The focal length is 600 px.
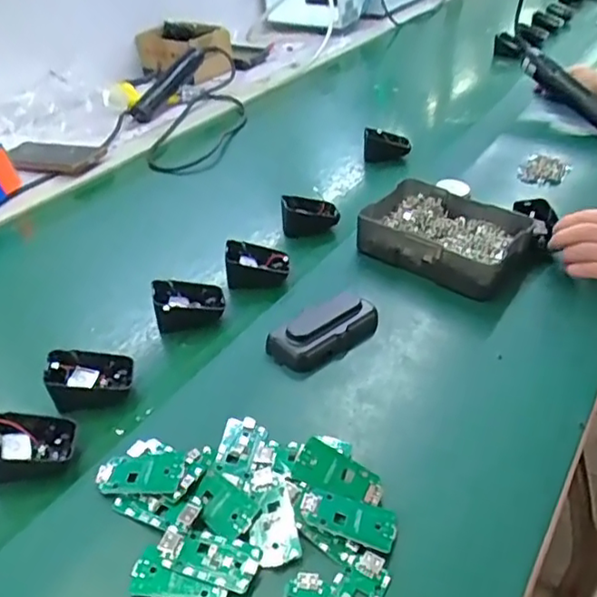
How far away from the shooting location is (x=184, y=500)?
41.4 centimetres

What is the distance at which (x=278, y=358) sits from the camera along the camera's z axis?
1.760ft

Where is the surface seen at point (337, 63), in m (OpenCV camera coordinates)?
(0.099, -0.588, 1.514)

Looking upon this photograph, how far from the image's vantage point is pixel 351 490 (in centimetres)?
42.2

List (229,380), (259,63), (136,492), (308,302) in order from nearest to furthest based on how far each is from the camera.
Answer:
(136,492) → (229,380) → (308,302) → (259,63)

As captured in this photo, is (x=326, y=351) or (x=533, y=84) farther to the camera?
(x=533, y=84)

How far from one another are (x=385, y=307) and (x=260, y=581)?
300mm

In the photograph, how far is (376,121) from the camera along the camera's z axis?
56.75 inches

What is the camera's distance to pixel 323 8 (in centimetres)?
144.3

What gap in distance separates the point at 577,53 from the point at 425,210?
112.1cm

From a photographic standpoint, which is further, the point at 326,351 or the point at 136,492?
the point at 326,351

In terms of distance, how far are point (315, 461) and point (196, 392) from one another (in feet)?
0.45

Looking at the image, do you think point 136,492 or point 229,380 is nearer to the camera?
point 136,492

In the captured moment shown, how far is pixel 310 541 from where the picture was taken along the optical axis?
0.40 metres

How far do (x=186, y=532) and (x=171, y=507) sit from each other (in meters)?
0.02

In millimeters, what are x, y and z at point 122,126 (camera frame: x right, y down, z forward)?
(-298, -290, 1018)

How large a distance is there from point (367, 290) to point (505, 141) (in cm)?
47.4

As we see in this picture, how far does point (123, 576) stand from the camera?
37.9 cm

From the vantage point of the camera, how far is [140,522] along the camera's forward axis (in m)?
0.41

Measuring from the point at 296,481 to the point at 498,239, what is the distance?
0.37m

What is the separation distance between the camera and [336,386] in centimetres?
51.4

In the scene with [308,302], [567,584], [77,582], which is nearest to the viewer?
[77,582]

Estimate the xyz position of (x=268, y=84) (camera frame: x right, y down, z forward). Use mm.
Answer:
(-59, -414, 1170)
